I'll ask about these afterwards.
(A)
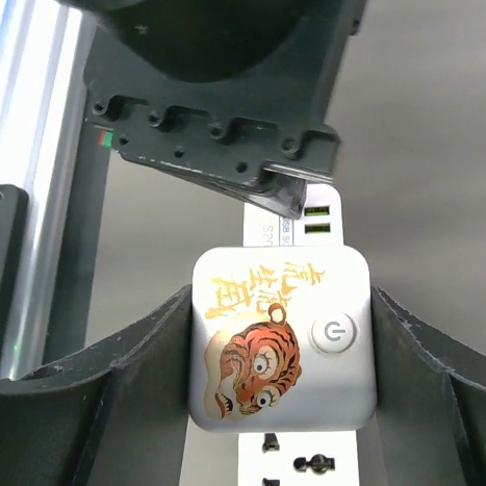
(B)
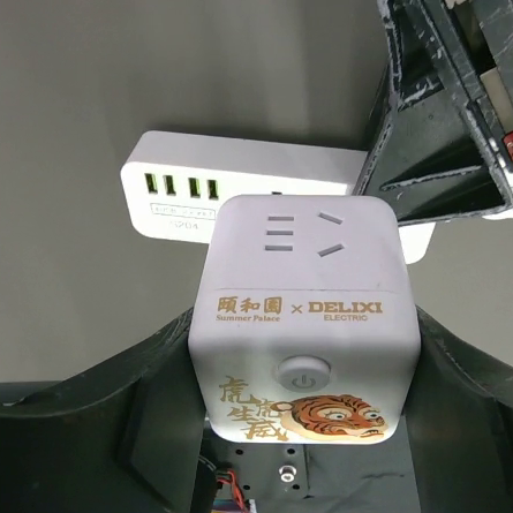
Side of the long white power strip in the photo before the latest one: right.
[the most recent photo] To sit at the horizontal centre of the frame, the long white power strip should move right.
